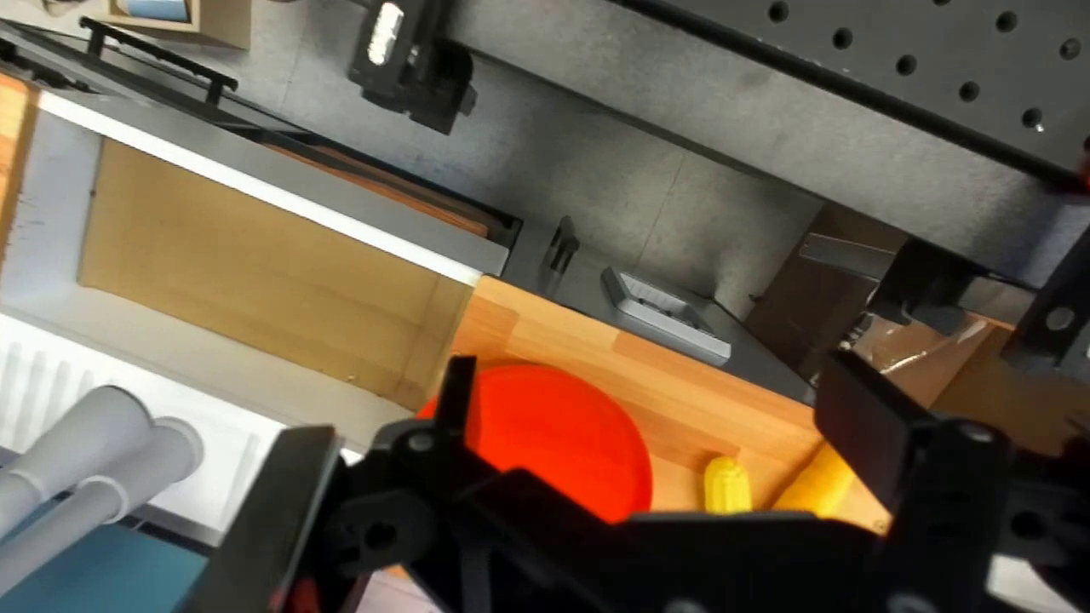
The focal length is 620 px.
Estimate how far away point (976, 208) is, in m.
0.266
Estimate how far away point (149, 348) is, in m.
0.496
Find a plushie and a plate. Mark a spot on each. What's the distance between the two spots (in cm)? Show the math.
Plushie: at (816, 486), depth ≈ 44.6 cm
Plate: at (558, 433), depth ≈ 46.2 cm
Offset across the image ≈ 18.7 cm
Depth offset = 46.2 - 44.6 = 1.6 cm
Straight-line distance = sqrt(offset across the image^2 + depth offset^2) = sqrt(18.7^2 + 1.6^2) = 18.8 cm
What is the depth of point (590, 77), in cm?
25.6
